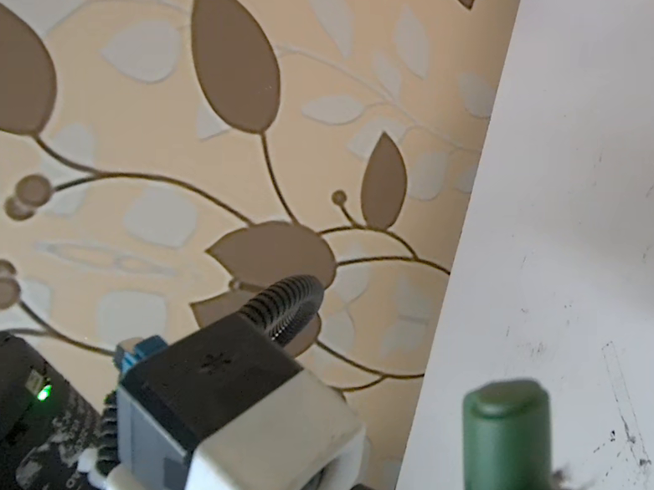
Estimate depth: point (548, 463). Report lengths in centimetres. 8.3 cm from the camera.
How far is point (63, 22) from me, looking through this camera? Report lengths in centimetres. 62.1 cm, roughly.
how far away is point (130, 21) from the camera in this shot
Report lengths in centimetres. It's roughly 63.1 cm from the lens.
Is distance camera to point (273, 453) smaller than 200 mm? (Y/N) Y
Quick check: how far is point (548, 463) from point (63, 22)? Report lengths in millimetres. roughly 642 mm
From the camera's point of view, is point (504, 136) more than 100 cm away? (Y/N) N
